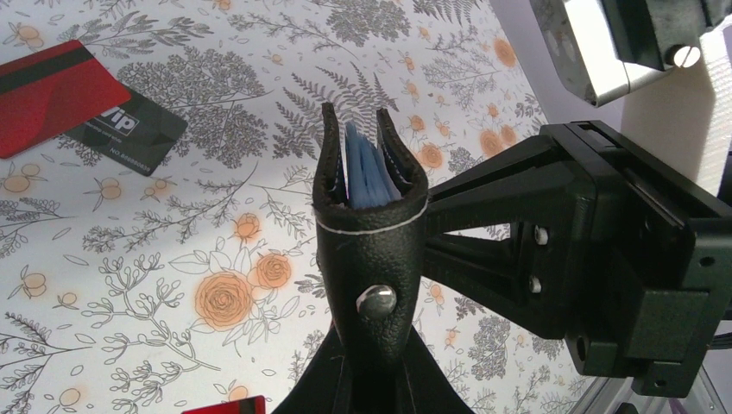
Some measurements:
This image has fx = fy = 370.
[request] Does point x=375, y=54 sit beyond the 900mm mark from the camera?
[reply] No.
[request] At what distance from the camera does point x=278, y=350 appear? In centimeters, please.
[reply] Maybe 27.3cm.
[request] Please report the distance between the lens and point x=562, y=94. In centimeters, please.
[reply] Somewhere near 59.0cm.
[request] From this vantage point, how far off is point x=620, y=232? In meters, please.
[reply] That's 0.119m.
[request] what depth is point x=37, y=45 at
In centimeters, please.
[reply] Roughly 25.1cm from the viewpoint.
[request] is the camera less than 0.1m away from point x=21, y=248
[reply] No.
